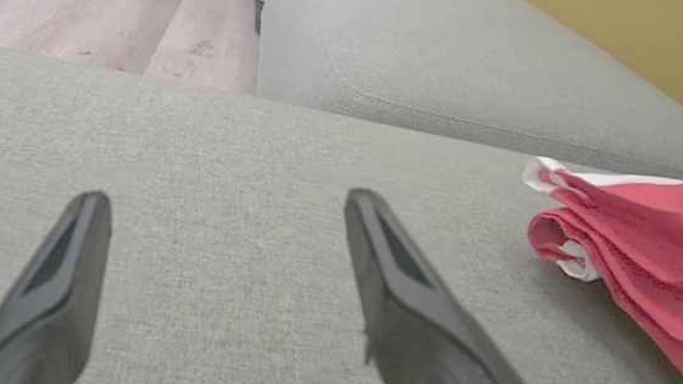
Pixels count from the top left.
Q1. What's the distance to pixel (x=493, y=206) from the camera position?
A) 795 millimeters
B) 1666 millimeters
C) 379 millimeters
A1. C)

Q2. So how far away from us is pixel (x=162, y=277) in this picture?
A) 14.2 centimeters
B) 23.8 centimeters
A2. B)

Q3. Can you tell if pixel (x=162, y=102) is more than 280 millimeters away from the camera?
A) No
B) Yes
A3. B)

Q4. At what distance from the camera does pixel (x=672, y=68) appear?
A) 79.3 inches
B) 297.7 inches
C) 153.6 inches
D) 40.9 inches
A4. D)

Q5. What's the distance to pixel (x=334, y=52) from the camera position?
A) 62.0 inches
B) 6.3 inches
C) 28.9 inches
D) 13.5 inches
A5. C)

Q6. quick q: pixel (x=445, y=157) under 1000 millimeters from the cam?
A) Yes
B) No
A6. A)

